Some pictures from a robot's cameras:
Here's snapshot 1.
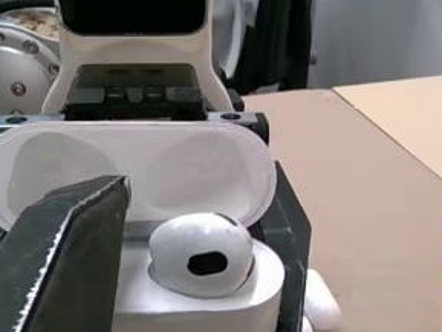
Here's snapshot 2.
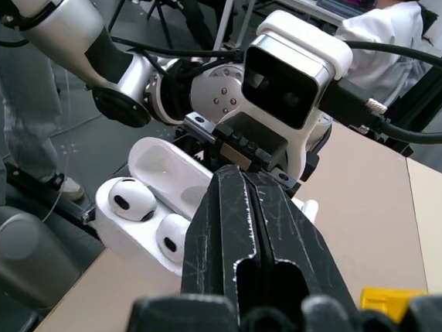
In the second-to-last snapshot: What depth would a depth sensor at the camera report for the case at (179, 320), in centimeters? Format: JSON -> {"estimate_cm": 10.4}
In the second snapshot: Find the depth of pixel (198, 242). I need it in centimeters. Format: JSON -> {"estimate_cm": 6.4}
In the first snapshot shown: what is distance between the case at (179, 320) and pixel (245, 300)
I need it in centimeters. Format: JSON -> {"estimate_cm": 1.2}
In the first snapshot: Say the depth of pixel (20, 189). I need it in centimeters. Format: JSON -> {"estimate_cm": 11.9}
